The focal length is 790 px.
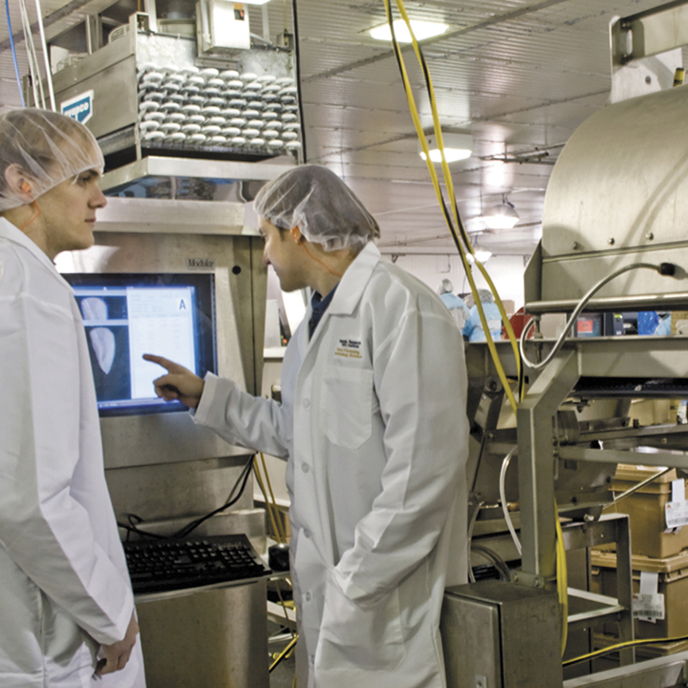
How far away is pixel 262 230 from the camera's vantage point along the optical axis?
170 centimetres

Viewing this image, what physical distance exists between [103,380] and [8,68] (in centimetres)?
349

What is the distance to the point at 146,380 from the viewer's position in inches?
72.2

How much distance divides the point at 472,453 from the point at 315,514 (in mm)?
663

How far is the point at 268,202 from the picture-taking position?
5.44ft

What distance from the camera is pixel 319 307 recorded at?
1.73 meters

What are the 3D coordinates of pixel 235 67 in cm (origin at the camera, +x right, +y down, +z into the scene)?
(-24, -61, 175)

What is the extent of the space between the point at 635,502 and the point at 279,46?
2.24 metres

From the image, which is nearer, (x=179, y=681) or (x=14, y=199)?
(x=14, y=199)

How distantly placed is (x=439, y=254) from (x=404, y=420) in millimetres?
13879

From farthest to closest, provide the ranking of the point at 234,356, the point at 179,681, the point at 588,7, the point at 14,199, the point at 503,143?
the point at 503,143 → the point at 588,7 → the point at 234,356 → the point at 179,681 → the point at 14,199

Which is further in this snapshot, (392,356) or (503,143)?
(503,143)

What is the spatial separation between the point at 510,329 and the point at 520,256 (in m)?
15.1

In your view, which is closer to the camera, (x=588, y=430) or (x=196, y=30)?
(x=196, y=30)

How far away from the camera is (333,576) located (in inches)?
57.9

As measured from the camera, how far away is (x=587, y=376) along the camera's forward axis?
1.82 meters

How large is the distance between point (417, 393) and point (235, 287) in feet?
2.50

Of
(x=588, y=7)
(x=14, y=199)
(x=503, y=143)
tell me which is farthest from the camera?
(x=503, y=143)

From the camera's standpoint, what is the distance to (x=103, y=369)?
179 cm

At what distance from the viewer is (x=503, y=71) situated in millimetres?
5008

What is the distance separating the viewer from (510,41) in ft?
14.7

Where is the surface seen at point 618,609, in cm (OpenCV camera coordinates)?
(92, 89, 266)

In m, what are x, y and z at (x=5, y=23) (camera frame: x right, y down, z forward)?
(-1.64, -1.55, 3.82)
